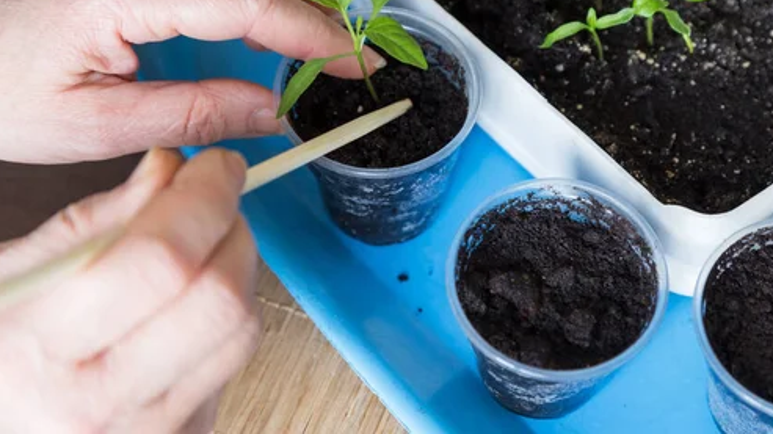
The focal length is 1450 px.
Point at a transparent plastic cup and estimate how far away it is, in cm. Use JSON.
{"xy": [546, 381], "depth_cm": 44.7}
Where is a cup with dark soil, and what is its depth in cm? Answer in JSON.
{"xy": [555, 293], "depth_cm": 46.7}
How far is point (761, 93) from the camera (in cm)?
53.1
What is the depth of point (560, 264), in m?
0.472
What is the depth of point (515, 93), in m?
0.508
